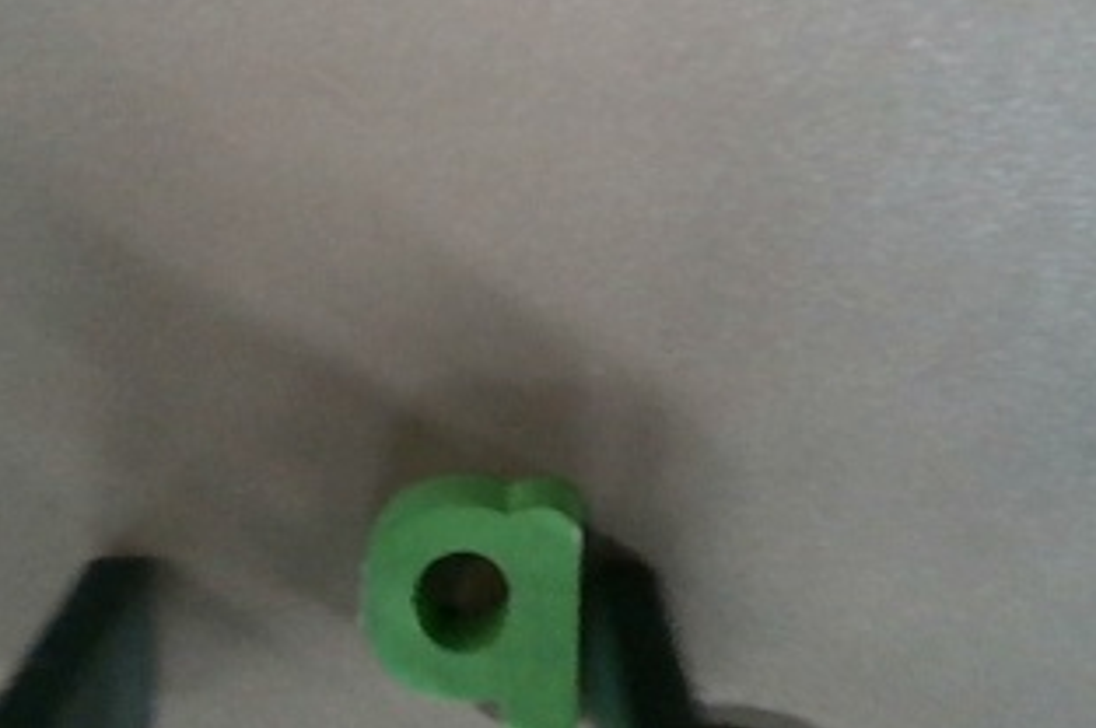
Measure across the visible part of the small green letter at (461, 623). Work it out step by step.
True span: about 2.3 cm
Edges: (364, 621), (578, 626)
Span in the image = sqrt((578 - 364)^2 + (626 - 621)^2) = 214 px
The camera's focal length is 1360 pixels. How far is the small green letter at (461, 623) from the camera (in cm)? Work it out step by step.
Distance from the camera = focal length * true span / span in the image = 1360 * 2.3 / 214 = 14.6 cm
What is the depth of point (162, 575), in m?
0.154
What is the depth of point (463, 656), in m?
0.145
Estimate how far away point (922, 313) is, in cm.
14.6
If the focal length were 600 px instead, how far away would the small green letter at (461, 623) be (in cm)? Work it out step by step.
Distance from the camera = focal length * true span / span in the image = 600 * 2.3 / 214 = 6.4 cm
